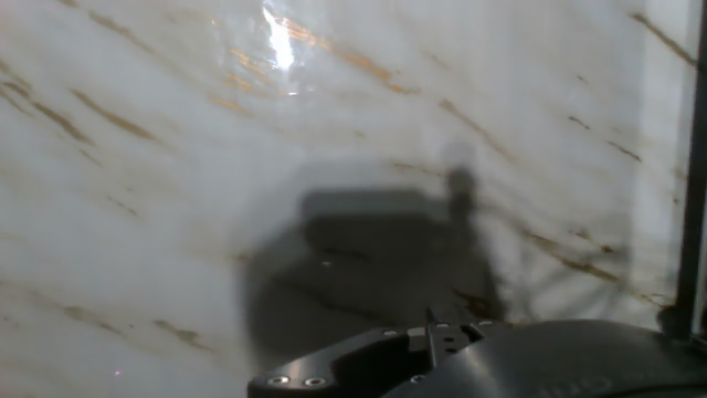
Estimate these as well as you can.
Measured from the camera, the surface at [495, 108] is 42.3cm away.
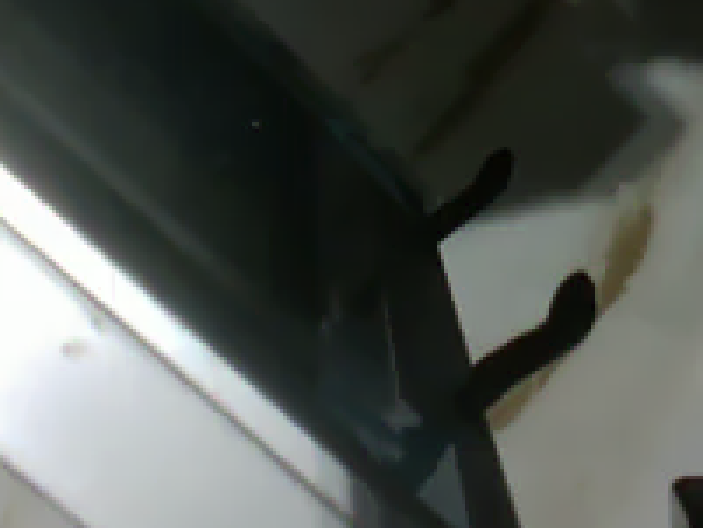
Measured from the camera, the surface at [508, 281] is 47.7cm away.
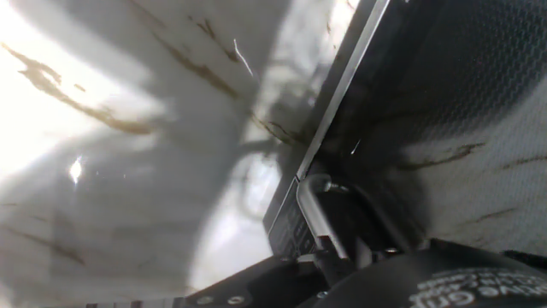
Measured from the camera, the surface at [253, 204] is 39.8cm away.
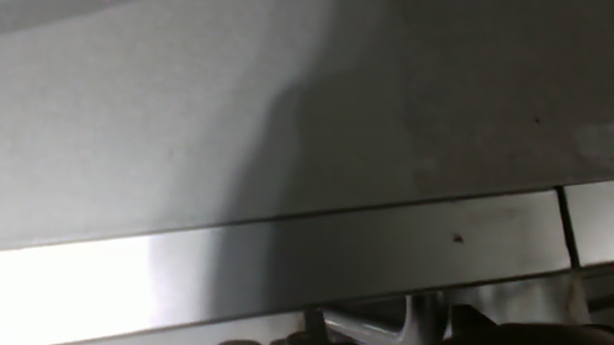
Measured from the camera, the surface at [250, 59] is 14.7cm away.
